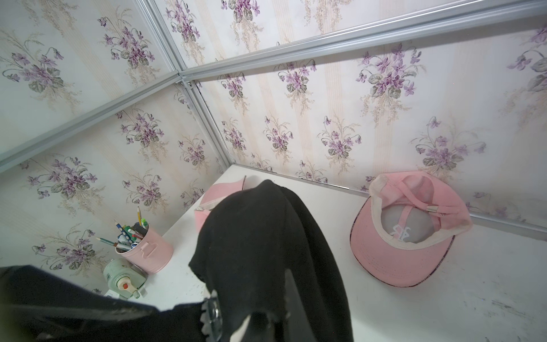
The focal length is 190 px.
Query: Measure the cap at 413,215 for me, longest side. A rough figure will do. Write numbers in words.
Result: Two hundred sixty-five millimetres
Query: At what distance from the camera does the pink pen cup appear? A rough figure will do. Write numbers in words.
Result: Five hundred forty-one millimetres
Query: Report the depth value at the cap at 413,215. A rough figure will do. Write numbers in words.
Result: Four hundred fifty-four millimetres
